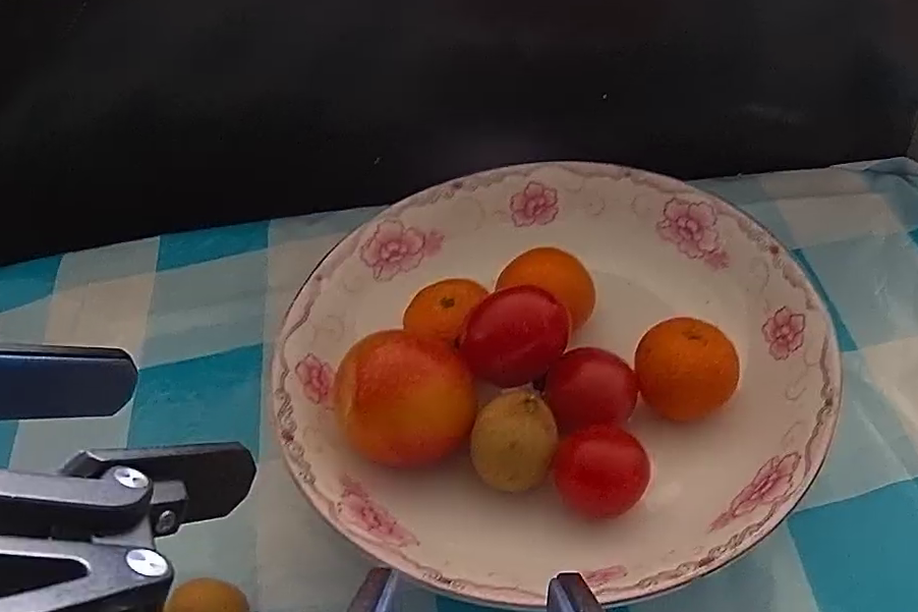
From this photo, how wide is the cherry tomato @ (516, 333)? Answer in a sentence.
The physical width of the cherry tomato @ (516, 333) comes out to 3.4 cm.

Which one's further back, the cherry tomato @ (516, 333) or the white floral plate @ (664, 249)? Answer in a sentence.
Comparing the white floral plate @ (664, 249) and the cherry tomato @ (516, 333), the more distant object is the white floral plate.

